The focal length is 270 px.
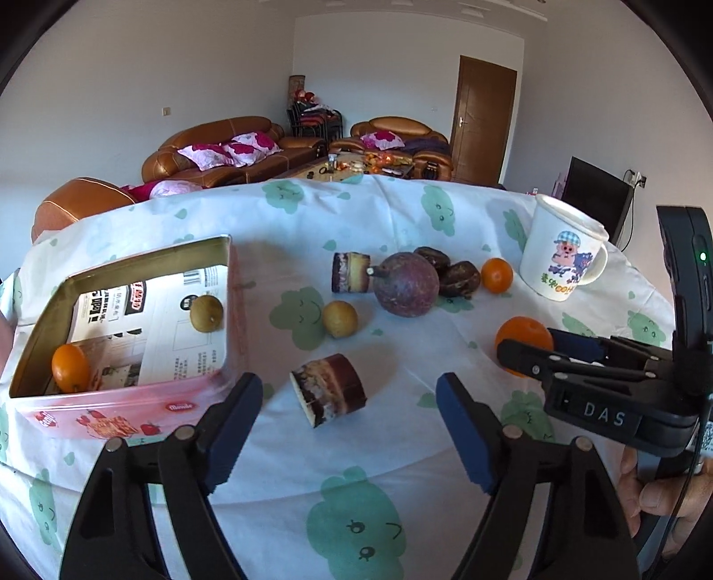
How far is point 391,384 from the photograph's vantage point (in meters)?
0.17

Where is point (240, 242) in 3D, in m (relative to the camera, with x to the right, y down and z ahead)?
(-0.107, -0.062, 0.250)

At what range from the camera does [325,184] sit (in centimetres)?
30.2

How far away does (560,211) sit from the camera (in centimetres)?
23.0

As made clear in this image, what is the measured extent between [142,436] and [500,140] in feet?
15.59

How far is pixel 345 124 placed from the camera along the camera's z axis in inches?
143.50

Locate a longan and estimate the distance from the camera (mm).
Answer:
(206, 312), 179 mm

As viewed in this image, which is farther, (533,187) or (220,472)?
(533,187)

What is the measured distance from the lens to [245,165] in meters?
2.12

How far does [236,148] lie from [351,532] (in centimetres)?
282.0

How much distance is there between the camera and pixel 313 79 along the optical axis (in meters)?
3.24

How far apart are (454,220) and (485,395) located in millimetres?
220

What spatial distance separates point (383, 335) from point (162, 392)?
15.0cm

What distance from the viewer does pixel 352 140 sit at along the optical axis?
10.093 ft

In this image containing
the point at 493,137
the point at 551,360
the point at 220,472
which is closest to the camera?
the point at 220,472

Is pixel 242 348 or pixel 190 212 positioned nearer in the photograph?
pixel 242 348

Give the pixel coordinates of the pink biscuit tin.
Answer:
(112, 406)

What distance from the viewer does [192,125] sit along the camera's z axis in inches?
81.79

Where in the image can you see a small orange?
(70, 368)

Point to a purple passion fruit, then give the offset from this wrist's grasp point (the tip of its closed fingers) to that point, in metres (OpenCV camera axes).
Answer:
(406, 284), offset (0.040, -0.049, 0.056)

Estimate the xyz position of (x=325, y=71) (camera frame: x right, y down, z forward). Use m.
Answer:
(-0.374, -3.691, 3.124)
